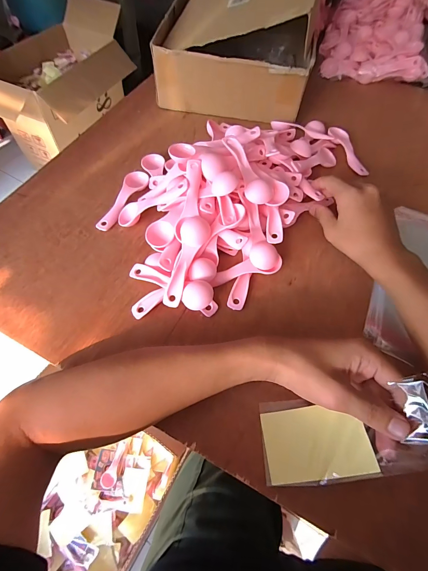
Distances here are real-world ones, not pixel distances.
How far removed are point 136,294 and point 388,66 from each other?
0.694 meters

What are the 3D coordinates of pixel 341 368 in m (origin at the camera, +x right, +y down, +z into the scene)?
(0.108, 0.070, 0.251)

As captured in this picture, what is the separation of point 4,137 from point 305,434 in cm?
278.8

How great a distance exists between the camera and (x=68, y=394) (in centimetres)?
24.7

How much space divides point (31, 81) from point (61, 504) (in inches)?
81.96

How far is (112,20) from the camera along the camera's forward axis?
179.7 cm

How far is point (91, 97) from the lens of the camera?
1633 mm

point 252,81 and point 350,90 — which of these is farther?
point 350,90

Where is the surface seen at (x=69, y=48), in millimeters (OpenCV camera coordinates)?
(-958, -1571, 1918)

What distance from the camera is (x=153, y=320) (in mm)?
342

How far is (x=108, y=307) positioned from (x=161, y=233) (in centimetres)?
11.1

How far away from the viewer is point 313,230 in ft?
1.337

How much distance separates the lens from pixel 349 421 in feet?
0.854

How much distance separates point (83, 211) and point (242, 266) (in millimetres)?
250

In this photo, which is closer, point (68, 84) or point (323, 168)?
point (323, 168)

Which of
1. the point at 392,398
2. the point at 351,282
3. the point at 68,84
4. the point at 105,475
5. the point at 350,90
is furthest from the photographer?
the point at 68,84

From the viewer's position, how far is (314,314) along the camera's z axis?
0.353m

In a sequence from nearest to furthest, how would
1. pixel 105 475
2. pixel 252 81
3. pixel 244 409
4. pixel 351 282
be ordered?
pixel 244 409, pixel 351 282, pixel 252 81, pixel 105 475

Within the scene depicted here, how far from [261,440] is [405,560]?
0.141m

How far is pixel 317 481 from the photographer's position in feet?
0.831

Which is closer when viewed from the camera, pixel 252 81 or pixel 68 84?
pixel 252 81

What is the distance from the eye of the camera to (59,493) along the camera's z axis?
0.762 m

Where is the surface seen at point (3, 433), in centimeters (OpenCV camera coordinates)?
(-16.4, 11.5, 22.8)
